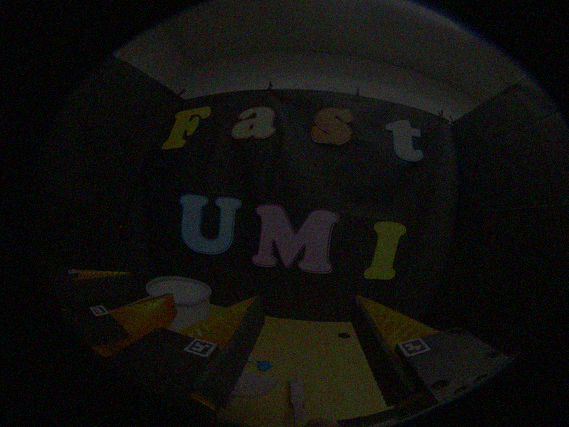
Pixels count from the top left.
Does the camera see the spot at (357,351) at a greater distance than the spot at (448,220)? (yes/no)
No.
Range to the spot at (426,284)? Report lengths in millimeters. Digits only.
847
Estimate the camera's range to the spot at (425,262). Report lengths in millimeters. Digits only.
860
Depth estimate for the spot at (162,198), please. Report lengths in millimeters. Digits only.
1072
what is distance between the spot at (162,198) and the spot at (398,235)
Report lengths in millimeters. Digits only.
1471
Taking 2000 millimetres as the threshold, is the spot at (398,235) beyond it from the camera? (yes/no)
No.
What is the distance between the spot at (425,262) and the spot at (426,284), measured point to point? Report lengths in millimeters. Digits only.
178
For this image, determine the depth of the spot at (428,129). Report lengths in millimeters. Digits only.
925
